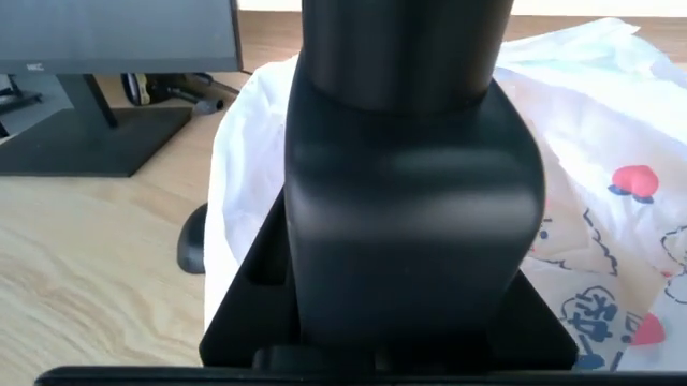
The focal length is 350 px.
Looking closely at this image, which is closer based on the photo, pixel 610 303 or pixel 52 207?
pixel 610 303

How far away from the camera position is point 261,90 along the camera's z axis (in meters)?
0.21

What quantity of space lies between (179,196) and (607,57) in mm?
397

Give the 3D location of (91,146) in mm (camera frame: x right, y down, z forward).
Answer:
(-340, -64, 474)

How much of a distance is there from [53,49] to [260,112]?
39.0 centimetres

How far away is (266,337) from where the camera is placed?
68mm

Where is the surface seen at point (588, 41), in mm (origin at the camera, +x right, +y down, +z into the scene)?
(164, -101, 230)

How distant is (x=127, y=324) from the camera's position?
0.835 feet

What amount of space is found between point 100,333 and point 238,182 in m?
0.17

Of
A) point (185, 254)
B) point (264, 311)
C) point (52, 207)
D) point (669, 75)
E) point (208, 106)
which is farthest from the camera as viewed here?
point (208, 106)

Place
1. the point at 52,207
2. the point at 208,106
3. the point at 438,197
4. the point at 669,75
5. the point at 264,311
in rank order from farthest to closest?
the point at 208,106
the point at 52,207
the point at 669,75
the point at 264,311
the point at 438,197

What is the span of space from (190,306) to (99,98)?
1.251 feet

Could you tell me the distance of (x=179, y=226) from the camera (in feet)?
1.13

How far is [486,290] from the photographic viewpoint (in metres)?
0.06

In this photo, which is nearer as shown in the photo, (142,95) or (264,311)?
(264,311)

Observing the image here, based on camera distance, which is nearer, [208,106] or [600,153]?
[600,153]

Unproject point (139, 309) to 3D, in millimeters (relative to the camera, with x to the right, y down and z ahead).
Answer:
(-154, 88, 265)

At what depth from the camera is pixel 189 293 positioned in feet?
0.91

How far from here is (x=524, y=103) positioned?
252 mm

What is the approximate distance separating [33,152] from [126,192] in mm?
193

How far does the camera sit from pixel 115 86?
0.60 meters

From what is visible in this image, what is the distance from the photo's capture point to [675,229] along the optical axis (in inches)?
9.37
